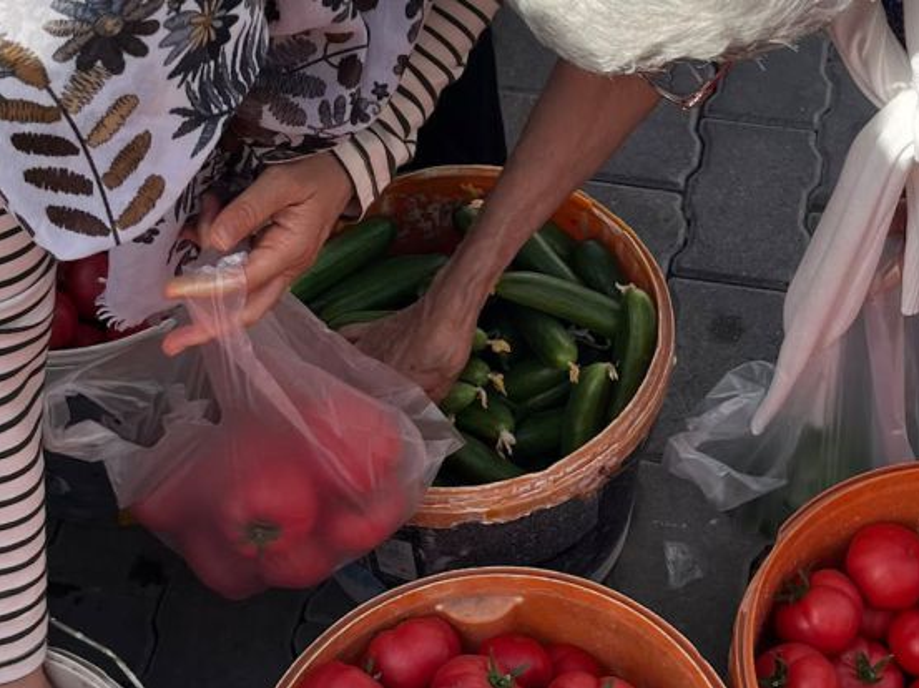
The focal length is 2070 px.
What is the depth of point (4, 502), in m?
1.36
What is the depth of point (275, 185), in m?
1.37
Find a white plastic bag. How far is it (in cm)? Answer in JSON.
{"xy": [825, 416], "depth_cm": 177.4}
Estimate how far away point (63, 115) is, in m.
1.16
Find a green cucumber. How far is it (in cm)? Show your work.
Location: (632, 348)
Edges: (617, 416), (642, 291)
Apparent size = √((642 - 617)² + (416 - 291)²) = 127 px
Physical size ≈ 10.5 cm
Distance = focal length · physical size / apparent size = 2070 · 10.5 / 127 = 171.1 cm
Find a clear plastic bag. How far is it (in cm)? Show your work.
Location: (260, 447)
Edges: (47, 421), (436, 467)
Apparent size = √((436 - 47)² + (467 - 421)²) = 392 px
Physical size ≈ 29.9 cm
Distance = focal length · physical size / apparent size = 2070 · 29.9 / 392 = 157.9 cm
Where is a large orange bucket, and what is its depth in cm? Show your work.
Location: (574, 479)
Edges: (497, 170), (530, 562)
Apparent size = √((530 - 497)² + (562 - 170)²) = 393 px
Physical size ≈ 31.7 cm
Distance = focal length · physical size / apparent size = 2070 · 31.7 / 393 = 167.0 cm
